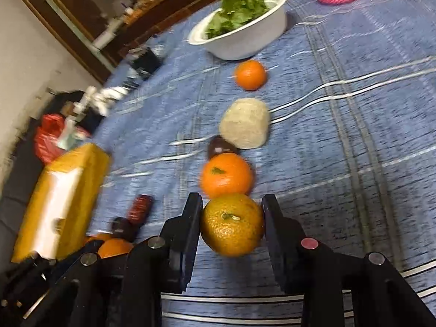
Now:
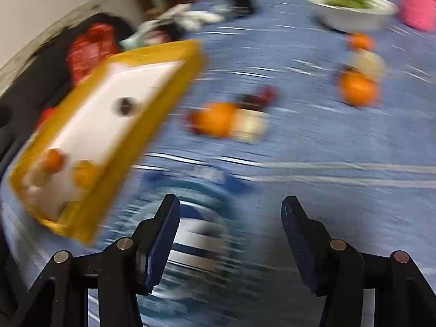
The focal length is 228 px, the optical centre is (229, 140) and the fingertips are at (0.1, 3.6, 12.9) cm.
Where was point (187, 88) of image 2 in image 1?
[98, 197]
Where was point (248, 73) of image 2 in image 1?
[133, 174]
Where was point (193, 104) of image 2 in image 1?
[98, 219]
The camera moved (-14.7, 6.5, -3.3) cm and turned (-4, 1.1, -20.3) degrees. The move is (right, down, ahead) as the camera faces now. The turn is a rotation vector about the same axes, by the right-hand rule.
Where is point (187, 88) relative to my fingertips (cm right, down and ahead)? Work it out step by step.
Same point in image 1: (98, 197)
Lens distortion: too large to triangulate
Estimated depth ≈ 29.8 cm
Right of the camera ≈ -5.6 cm
Down from the camera ≈ -7.0 cm
From the fingertips = (right, down, depth) - fingertips = (-5.6, -7.0, 29.8) - (0.1, 3.6, 12.9) = (-5.7, -10.6, 16.9) cm
Is that point where the fingertips would close? no
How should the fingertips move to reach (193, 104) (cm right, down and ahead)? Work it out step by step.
Same point in image 1: (98, 219)
Lens distortion: too large to triangulate
Estimated depth ≈ 27.3 cm
Right of the camera = (x - centre x) · depth / focal length = (193 - 229) · 27.3 / 228 = -4.3 cm
Down from the camera = (y - centre y) · depth / focal length = (104 - 140) · 27.3 / 228 = -4.3 cm
From the fingertips = (right, down, depth) - fingertips = (-4.3, -4.3, 27.3) - (0.1, 3.6, 12.9) = (-4.4, -7.9, 14.4) cm
Is that point where the fingertips would close? no
